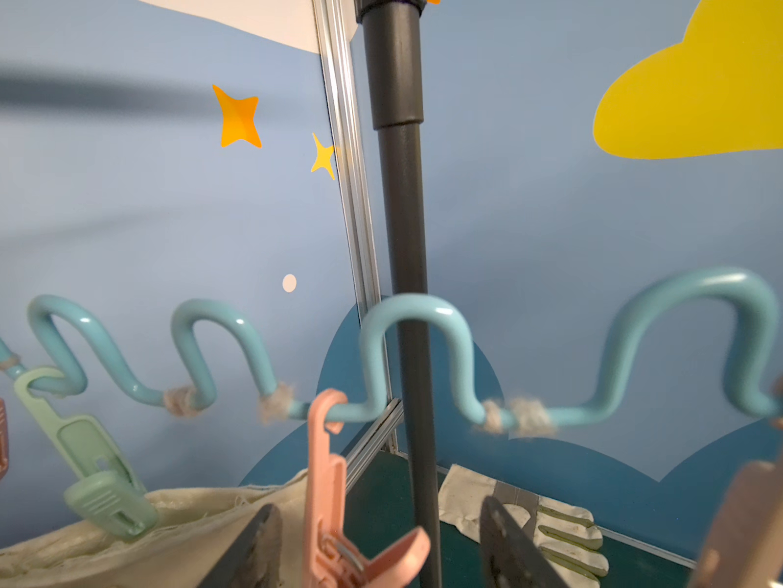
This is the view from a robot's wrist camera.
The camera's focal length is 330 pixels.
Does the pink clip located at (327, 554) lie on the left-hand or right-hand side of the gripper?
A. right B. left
B. left
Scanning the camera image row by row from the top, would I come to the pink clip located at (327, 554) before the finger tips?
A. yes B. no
B. no
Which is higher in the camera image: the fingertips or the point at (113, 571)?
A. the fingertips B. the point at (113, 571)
A. the fingertips
